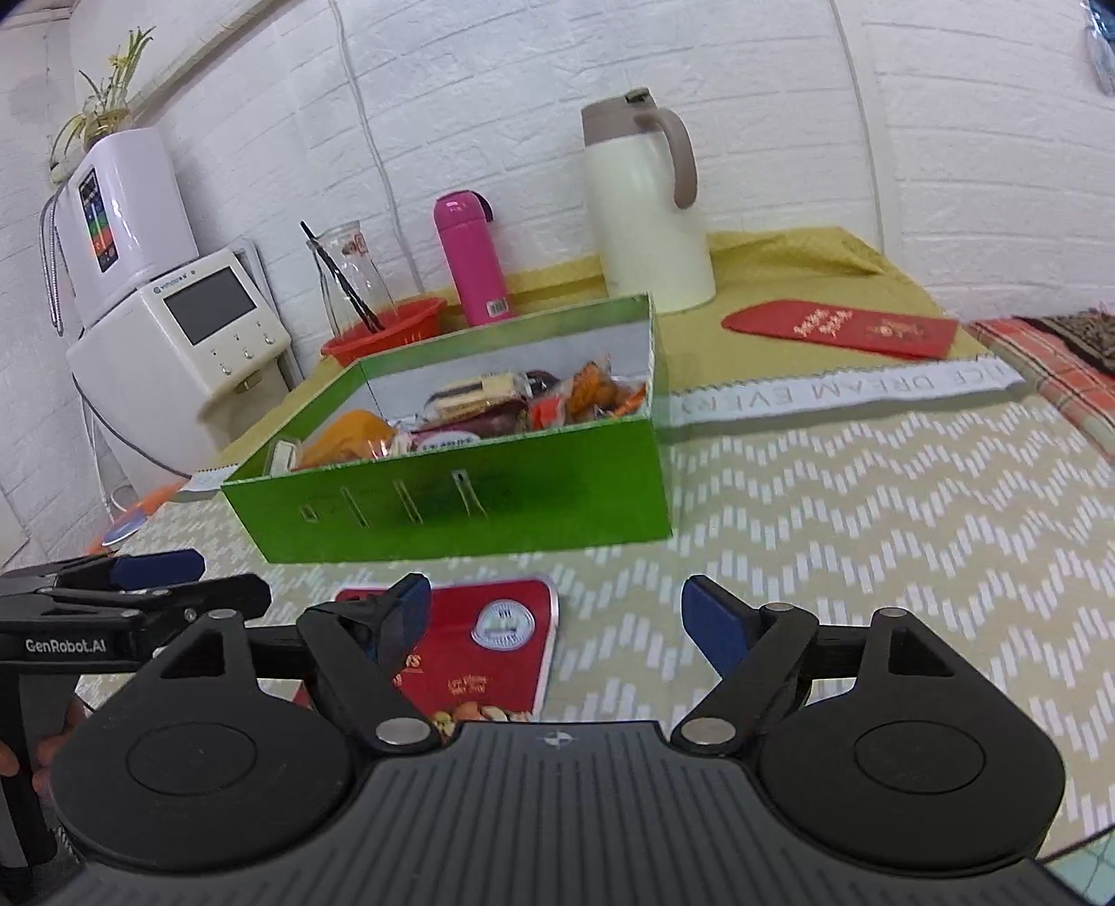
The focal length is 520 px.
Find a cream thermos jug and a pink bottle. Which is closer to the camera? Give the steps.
Cream thermos jug: at (649, 210), depth ≈ 51.2 cm
Pink bottle: at (471, 258), depth ≈ 61.6 cm
Compare the depths: 51.2 < 61.6
Answer: cream thermos jug
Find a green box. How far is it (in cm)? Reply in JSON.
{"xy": [454, 516], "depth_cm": 26.1}
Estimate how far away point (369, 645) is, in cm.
9.0
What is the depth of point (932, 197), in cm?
50.0
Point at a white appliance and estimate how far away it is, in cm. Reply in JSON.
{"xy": [203, 328], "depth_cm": 64.7}
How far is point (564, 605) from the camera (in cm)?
22.9
